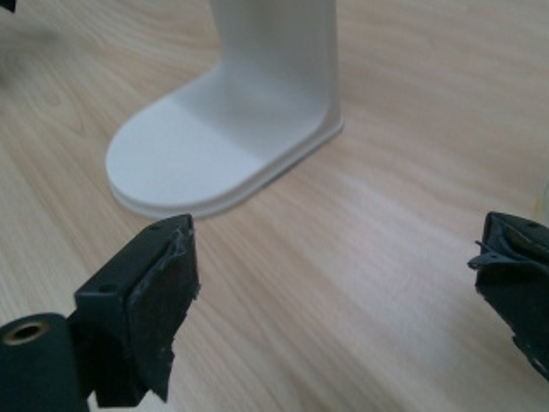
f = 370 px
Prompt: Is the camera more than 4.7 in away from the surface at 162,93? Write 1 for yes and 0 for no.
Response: 1

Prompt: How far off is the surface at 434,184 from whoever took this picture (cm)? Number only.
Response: 18

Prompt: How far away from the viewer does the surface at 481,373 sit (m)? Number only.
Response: 0.12

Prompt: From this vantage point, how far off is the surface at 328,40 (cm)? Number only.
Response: 18

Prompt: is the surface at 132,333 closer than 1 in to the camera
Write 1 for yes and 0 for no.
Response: 0

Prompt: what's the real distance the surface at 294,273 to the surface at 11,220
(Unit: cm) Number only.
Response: 16

